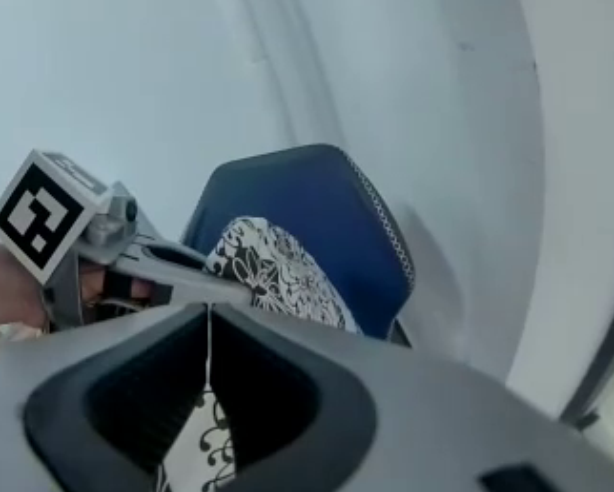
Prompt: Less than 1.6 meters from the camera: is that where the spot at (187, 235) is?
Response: Yes

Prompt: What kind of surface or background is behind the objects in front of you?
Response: It is a plain, pale bluish-white surface.

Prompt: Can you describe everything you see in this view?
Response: Dark gripper jaws fill the bottom of the view, with a black-and-white patterned item showing between and beyond them. Behind it is a dark blue, angular object with a light patterned trim along one edge, against a pale background. On the left there is another grey gripper-like device carrying a cube with a black-and-white marker, with part of a hand beside it.

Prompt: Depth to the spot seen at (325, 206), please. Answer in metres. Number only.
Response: 0.508

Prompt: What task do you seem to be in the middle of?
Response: Handling a patterned, fabric-like item.

